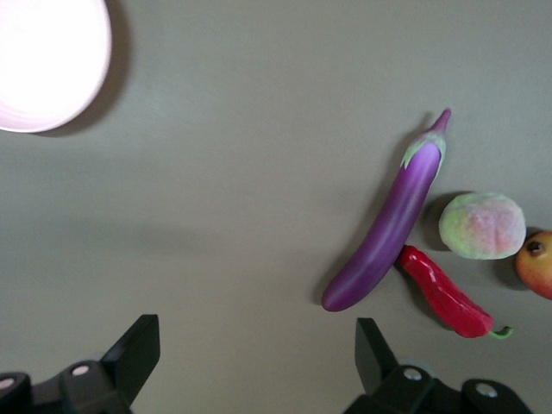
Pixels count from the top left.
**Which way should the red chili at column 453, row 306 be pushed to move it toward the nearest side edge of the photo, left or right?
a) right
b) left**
a

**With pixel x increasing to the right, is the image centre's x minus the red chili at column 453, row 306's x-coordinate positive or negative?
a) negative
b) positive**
a

